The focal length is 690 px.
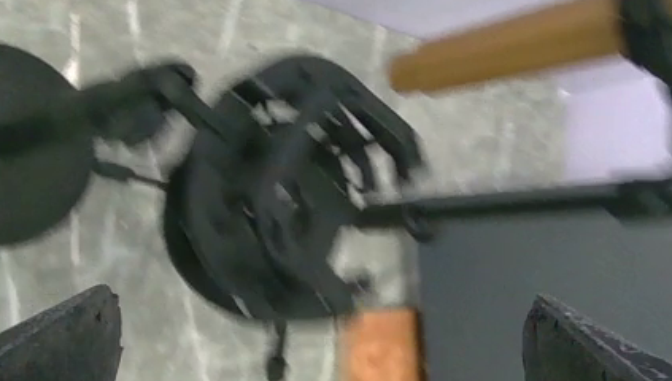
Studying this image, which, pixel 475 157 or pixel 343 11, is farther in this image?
pixel 475 157

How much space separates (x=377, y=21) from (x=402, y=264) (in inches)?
8.35

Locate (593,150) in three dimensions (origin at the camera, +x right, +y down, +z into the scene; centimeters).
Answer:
(31.9, -5.0, 84.6)

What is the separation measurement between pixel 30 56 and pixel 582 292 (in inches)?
16.21

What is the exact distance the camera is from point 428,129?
646 mm

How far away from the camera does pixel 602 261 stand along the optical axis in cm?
51.6

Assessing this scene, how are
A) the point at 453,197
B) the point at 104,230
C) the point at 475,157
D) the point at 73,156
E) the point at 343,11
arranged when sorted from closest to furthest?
the point at 453,197
the point at 73,156
the point at 104,230
the point at 343,11
the point at 475,157

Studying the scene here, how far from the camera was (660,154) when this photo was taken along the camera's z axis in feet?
2.582

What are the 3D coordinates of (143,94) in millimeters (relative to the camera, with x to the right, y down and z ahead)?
(-68, -34, 244)

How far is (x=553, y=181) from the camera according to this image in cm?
81.2

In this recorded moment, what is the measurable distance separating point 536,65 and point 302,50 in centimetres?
24.5

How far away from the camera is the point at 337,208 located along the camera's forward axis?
272 mm

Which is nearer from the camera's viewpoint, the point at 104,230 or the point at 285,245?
the point at 285,245

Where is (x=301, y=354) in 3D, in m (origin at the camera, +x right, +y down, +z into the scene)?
(-0.026, 0.124, 0.513)

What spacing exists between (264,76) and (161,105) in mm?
38

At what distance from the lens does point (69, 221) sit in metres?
0.399

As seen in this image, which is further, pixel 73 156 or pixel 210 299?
pixel 73 156

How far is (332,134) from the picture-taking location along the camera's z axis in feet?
0.894

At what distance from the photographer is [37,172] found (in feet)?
1.224

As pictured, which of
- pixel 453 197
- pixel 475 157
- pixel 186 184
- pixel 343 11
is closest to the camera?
pixel 186 184

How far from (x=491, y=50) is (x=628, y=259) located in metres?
0.249

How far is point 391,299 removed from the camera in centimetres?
58.5

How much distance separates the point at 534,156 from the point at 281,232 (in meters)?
0.608
